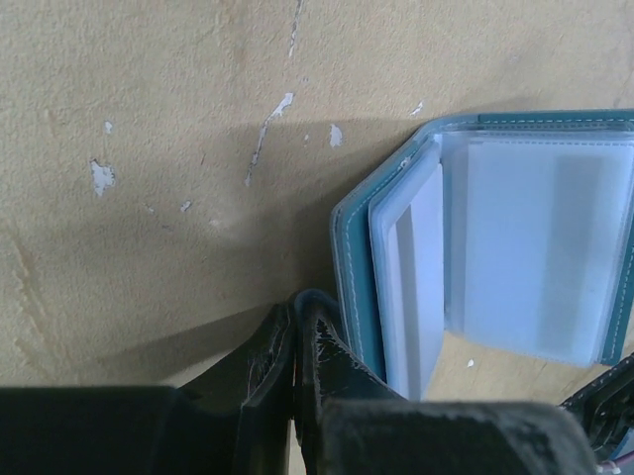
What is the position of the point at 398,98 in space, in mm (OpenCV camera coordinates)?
(29, -49, 149)

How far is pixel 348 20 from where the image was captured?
0.129 m

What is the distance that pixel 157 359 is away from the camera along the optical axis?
132mm

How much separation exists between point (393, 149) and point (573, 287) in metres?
0.083

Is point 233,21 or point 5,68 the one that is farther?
point 233,21

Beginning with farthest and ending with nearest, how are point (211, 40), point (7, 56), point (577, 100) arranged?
point (577, 100) > point (211, 40) > point (7, 56)

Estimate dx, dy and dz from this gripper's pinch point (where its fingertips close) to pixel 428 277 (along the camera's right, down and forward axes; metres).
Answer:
(0.045, -0.012, 0.004)

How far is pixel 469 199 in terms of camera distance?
15.5 centimetres

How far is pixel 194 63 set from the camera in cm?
11.0

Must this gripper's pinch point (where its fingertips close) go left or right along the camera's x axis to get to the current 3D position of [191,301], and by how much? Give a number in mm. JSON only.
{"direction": "left", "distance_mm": 33}

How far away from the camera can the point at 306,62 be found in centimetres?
12.6

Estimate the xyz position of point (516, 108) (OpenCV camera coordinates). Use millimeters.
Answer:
(88, -57, 185)

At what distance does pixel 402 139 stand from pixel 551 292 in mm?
80

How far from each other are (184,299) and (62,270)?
3.4 cm

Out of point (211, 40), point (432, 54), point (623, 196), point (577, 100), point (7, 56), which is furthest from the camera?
point (577, 100)

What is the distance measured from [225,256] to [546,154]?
107 mm

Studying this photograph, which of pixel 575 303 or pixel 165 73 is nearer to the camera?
pixel 165 73

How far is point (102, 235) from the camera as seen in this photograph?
4.39 inches

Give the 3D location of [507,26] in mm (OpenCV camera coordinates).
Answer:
(75, -84, 167)

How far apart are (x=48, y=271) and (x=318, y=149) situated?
0.274 feet

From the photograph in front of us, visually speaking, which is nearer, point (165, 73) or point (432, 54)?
point (165, 73)

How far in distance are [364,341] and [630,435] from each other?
48.6cm

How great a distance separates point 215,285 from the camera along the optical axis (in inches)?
5.28

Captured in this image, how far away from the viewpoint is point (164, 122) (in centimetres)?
11.1

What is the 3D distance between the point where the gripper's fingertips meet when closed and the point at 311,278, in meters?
0.014

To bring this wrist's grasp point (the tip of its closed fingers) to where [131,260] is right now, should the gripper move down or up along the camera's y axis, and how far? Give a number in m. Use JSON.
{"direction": "up", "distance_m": 0.020}

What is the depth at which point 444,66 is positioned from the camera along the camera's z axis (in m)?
0.155
